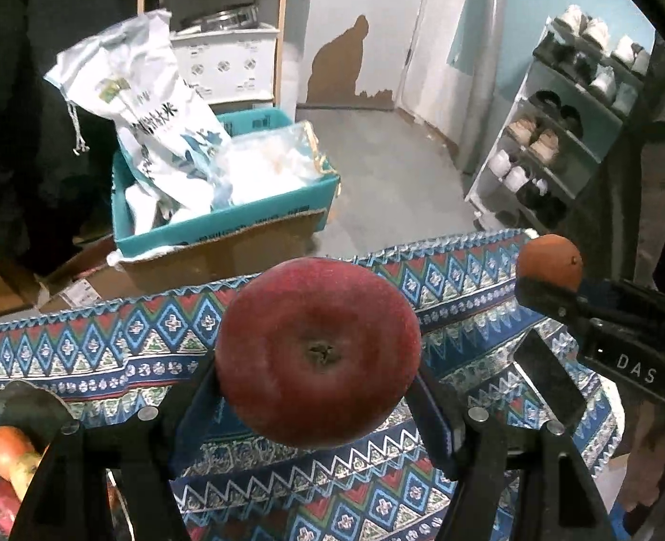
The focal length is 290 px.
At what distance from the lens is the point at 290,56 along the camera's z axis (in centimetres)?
76.7

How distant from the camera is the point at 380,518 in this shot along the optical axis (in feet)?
0.61

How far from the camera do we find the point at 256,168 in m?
0.42

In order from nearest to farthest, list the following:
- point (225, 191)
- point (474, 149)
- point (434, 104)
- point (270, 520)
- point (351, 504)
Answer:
point (270, 520) < point (351, 504) < point (225, 191) < point (474, 149) < point (434, 104)

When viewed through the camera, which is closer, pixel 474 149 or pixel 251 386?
pixel 251 386

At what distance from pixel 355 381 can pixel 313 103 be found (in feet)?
5.44

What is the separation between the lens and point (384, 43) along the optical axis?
123.7 centimetres

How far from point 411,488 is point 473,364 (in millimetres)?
157

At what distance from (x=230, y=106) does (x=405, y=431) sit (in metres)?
0.65

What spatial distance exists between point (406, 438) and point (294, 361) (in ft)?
0.75

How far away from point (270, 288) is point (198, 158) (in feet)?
1.29

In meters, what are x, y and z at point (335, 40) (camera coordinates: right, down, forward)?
(0.038, -1.160, 1.147)

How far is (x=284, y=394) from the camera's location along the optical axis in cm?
7.2

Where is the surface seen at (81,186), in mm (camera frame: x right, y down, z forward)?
(-435, -153, 357)

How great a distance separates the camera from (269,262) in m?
0.52

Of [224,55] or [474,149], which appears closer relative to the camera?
[224,55]

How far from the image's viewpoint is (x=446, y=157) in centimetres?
138.1

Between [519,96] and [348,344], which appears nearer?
[348,344]

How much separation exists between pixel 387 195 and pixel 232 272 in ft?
2.44

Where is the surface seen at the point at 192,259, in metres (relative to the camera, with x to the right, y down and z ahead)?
(-0.209, -0.017, 0.404)

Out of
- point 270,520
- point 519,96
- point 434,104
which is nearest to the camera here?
point 270,520

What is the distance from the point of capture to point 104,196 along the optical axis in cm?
41.1

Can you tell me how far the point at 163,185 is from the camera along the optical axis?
1.224ft
